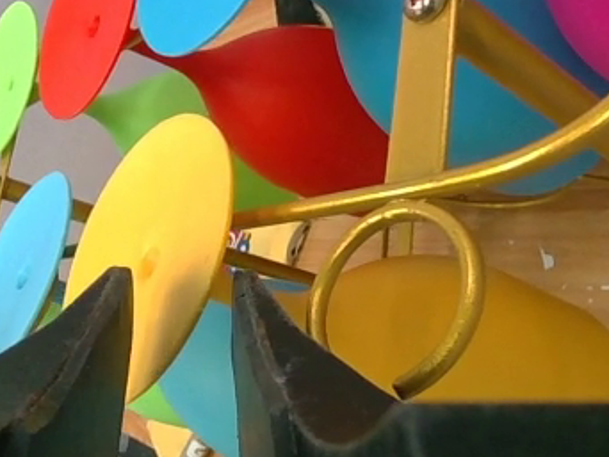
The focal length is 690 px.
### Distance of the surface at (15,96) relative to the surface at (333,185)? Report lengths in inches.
About 5.9 inches

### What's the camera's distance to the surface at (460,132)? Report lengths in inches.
About 9.7 inches

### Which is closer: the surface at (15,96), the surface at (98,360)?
The surface at (98,360)

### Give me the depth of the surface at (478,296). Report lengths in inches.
About 4.1 inches

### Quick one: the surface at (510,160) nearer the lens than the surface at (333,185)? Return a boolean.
True

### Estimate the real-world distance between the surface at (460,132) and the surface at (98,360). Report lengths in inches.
About 6.9 inches

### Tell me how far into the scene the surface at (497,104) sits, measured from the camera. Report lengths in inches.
About 9.3 inches

